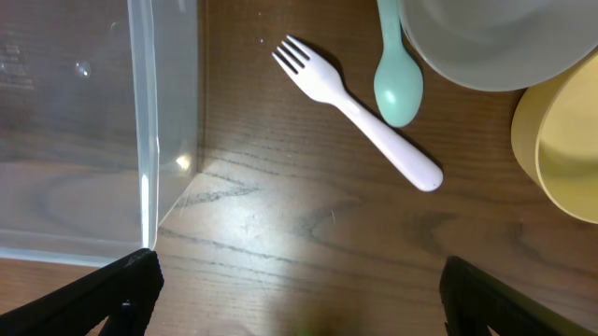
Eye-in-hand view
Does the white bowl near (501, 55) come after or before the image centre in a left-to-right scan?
After.
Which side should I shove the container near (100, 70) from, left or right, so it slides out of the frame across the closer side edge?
Right.
